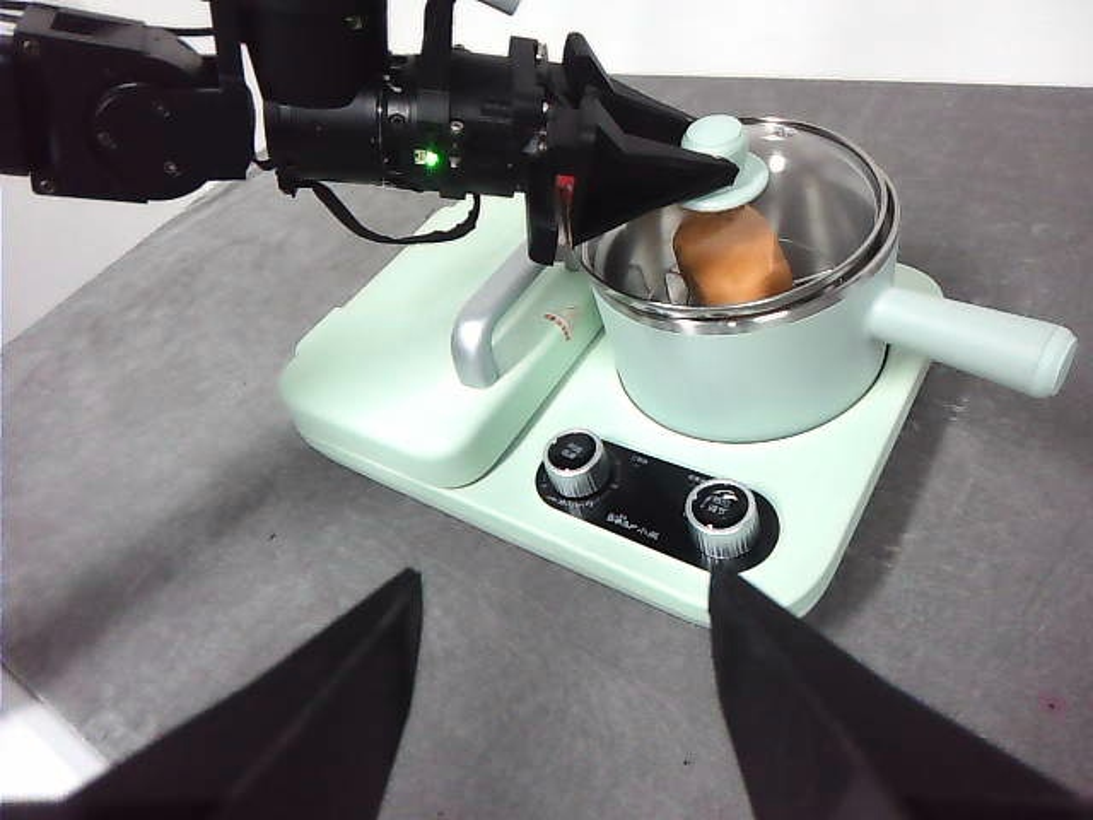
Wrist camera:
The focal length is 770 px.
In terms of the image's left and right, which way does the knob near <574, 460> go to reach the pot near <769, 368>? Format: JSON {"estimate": "right"}
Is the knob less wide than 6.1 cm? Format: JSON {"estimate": true}
